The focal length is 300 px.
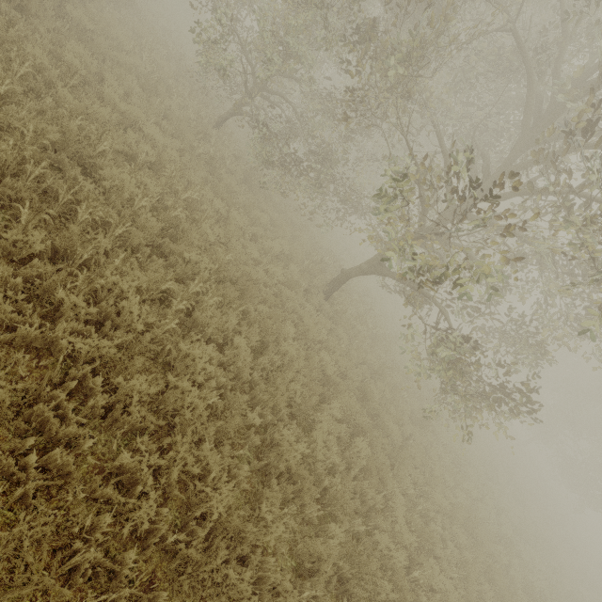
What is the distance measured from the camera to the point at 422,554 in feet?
20.7

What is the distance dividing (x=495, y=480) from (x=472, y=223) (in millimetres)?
15022

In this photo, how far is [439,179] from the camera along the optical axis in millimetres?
5770

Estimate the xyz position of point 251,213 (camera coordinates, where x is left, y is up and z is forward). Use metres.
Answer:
(1.66, 2.96, 10.12)

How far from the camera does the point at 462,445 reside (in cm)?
1411

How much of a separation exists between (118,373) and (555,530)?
28.0 meters

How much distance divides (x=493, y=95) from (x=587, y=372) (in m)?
28.8

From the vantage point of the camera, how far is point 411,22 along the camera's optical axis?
968 cm

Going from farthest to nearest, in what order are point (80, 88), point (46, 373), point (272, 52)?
point (272, 52) → point (80, 88) → point (46, 373)

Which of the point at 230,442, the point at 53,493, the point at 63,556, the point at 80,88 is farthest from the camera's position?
the point at 80,88

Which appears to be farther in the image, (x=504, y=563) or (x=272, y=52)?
(x=504, y=563)

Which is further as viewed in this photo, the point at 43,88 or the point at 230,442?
the point at 43,88

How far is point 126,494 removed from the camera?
337cm

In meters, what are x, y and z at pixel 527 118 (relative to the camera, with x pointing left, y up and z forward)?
(-6.18, 5.00, 8.22)

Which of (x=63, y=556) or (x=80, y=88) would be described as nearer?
(x=63, y=556)

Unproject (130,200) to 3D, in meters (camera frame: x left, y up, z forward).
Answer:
(3.40, 2.00, 6.00)

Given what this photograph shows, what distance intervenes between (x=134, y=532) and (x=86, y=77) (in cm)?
1013

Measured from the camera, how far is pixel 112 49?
8984 millimetres

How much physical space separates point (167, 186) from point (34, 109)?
99.4 inches

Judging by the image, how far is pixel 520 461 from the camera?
934 inches

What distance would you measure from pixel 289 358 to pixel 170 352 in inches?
112

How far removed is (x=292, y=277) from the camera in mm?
10164

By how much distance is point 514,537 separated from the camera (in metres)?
11.5
